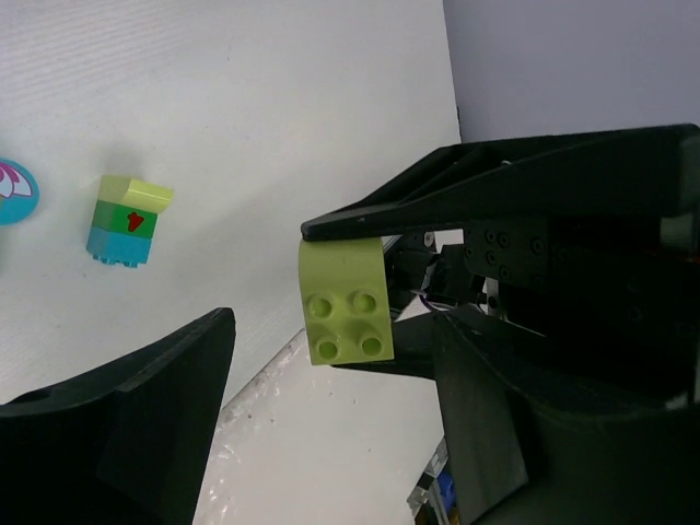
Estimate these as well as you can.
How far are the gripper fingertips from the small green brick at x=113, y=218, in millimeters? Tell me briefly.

The distance separating the small green brick at x=113, y=218 from the fingertips is 213 mm.

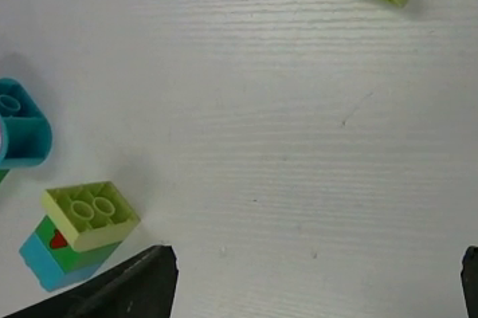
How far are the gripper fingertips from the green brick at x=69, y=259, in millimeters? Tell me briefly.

The distance separating the green brick at x=69, y=259 from the fingertips is 194 mm.

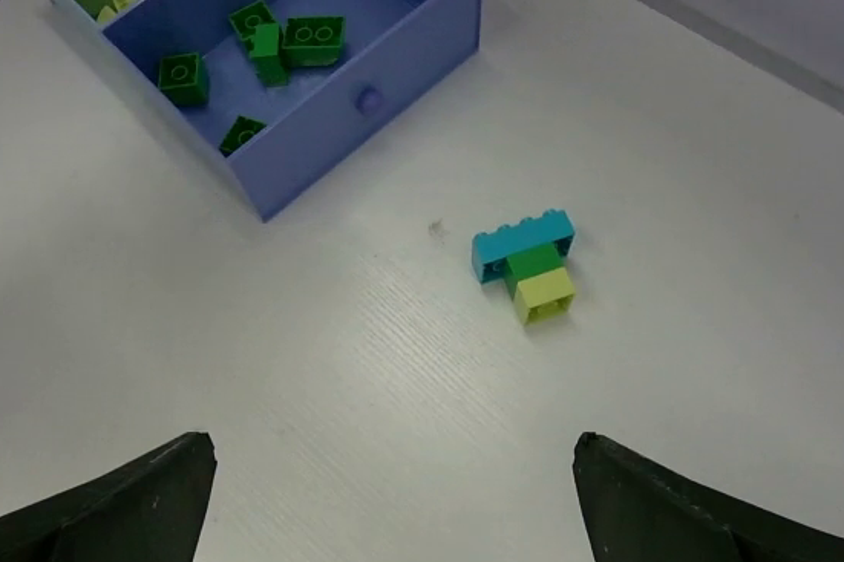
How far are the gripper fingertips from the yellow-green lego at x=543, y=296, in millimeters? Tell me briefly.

The distance separating the yellow-green lego at x=543, y=296 from the fingertips is 248 mm.

